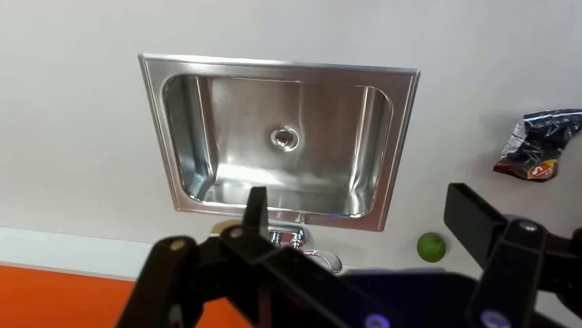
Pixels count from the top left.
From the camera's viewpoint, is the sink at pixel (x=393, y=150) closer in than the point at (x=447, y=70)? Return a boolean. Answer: false
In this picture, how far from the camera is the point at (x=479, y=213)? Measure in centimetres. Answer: Roughly 12.9 cm.
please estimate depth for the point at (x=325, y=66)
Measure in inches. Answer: The camera is 21.6 in from the point at (x=325, y=66).
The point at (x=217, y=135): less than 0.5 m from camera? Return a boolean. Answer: false
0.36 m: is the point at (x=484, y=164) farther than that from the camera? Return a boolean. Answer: true
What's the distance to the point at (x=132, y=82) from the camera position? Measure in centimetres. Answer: I'd say 61.4 cm.
